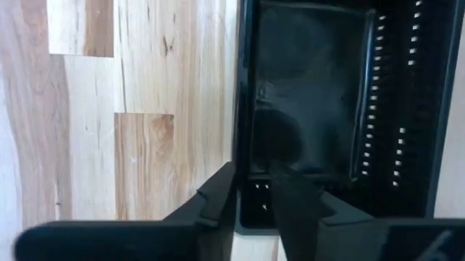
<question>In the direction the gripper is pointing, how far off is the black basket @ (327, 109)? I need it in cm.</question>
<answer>7.7 cm</answer>
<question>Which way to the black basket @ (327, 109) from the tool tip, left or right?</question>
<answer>Right</answer>
